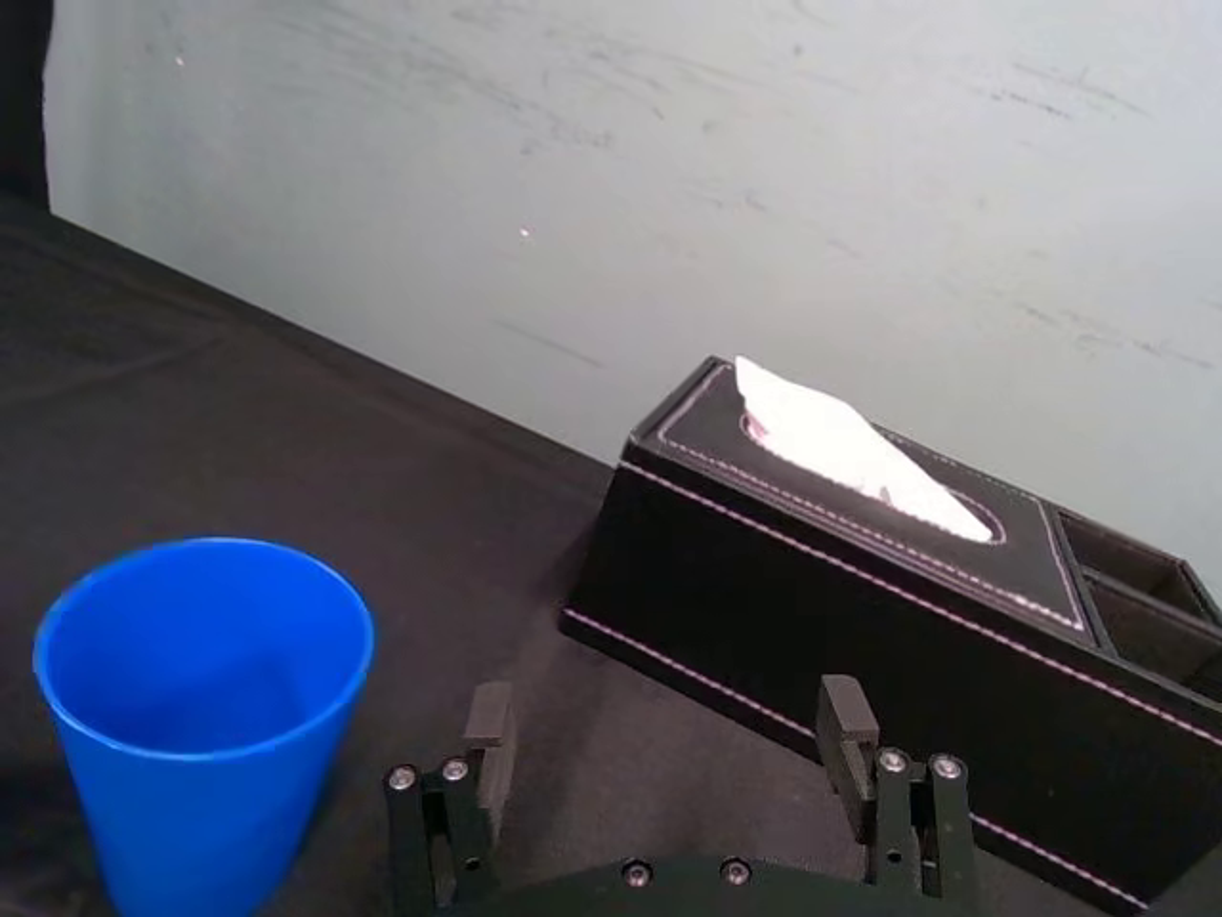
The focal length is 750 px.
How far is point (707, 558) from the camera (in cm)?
27.5
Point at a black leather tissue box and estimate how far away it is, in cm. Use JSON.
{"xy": [1051, 654], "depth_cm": 24.2}
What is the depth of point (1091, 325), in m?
0.556
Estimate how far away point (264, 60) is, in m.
0.701
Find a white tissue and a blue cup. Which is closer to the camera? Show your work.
White tissue: at (808, 428), depth ≈ 30.1 cm
Blue cup: at (201, 667), depth ≈ 19.3 cm
Comparison: 19.3 < 30.1
Closer to the camera: blue cup
